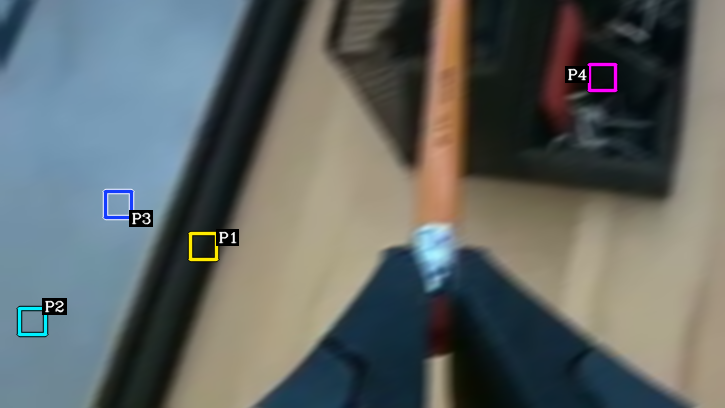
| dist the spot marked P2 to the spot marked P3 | 0.27 m |
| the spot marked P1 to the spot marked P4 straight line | 0.18 m |
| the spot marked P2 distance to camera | 1.40 m |
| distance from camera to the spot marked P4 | 0.28 m |
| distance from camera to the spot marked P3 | 1.42 m |
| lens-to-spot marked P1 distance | 0.31 m |
